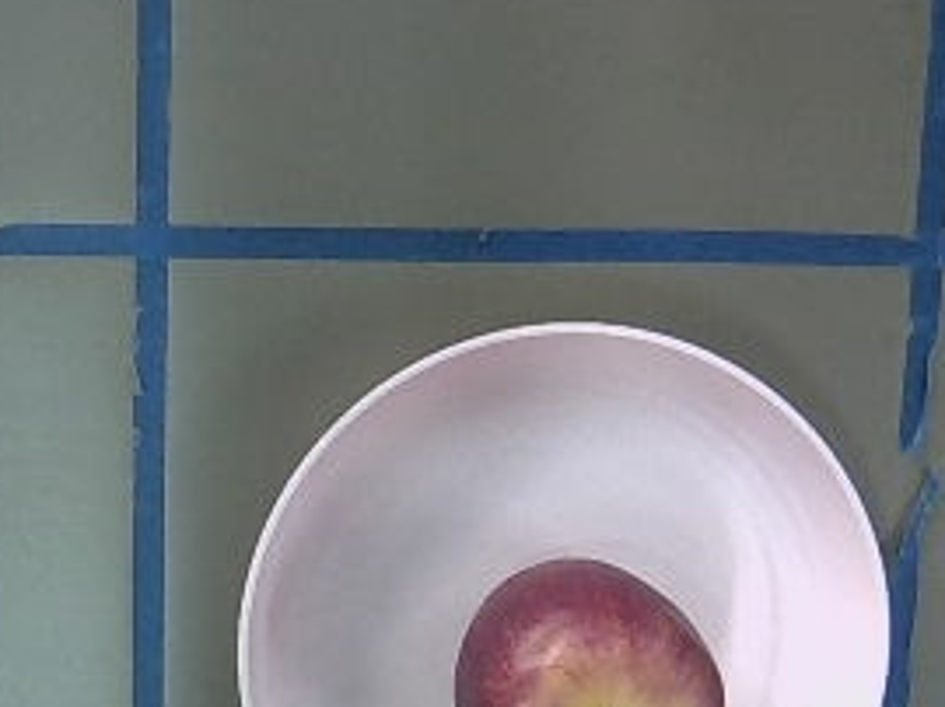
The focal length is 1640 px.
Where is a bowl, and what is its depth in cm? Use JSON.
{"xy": [596, 439], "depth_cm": 49.8}
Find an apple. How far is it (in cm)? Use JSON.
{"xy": [589, 691], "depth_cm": 43.9}
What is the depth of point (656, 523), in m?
0.505
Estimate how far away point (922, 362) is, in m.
0.507
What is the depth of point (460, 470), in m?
0.499
